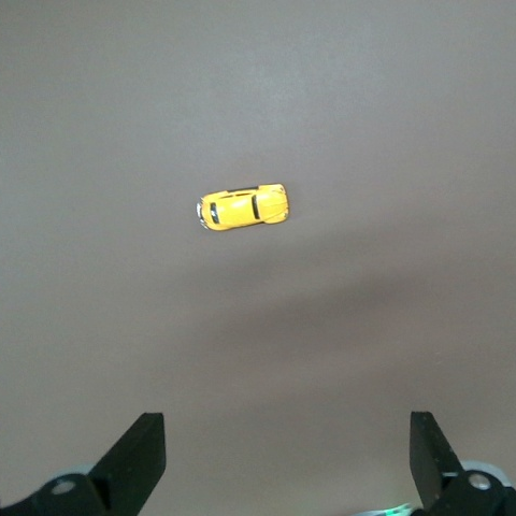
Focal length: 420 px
Operator: Camera view: the yellow beetle car left or right of the gripper?
Robot: left
Operator: How much further along its pointing direction must the tool tip go to reach the level of the yellow beetle car? Measure in cm. Roughly is fine.
Robot: 35
Operator: In the tool frame, what's the up-or-down component of the offset to the yellow beetle car from the tool axis? Measure in cm. Roughly is fine.
Robot: 10 up
